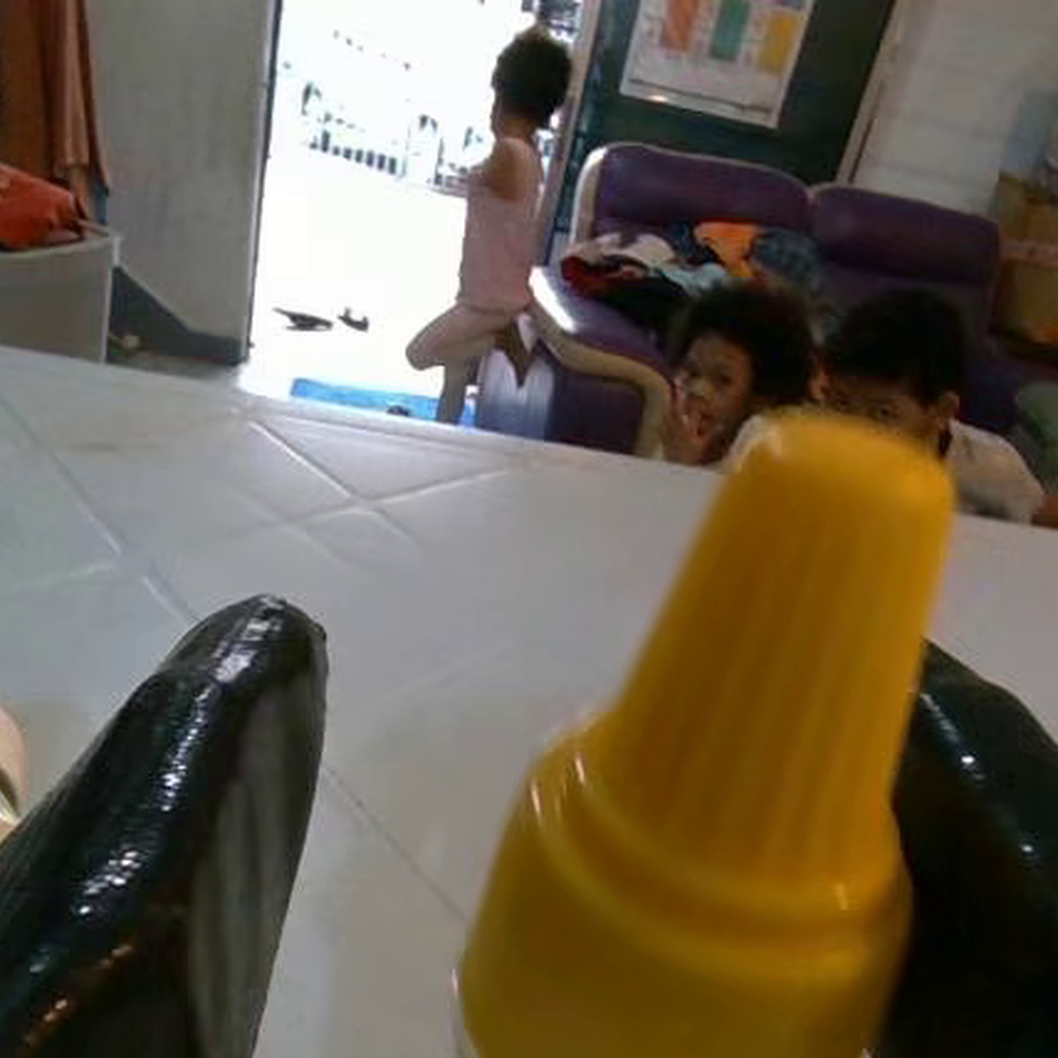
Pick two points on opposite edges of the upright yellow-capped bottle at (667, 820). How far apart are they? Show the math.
True span ≈ 2.7 cm
Opposite edges: (530, 768), (911, 913)
Span in the image = √((911 − 530)² + (913 − 768)²) = 408 px
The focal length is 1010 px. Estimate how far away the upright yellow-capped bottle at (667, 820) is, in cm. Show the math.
Distance = focal length × true span ÷ span in the image = 1010 × 2.7 ÷ 408 = 6.7 cm
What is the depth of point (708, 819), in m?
0.06
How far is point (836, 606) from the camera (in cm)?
6.3
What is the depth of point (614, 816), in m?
0.07
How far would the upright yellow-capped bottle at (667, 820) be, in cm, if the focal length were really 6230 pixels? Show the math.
Distance = focal length × true span ÷ span in the image = 6230 × 2.7 ÷ 408 = 41.2 cm
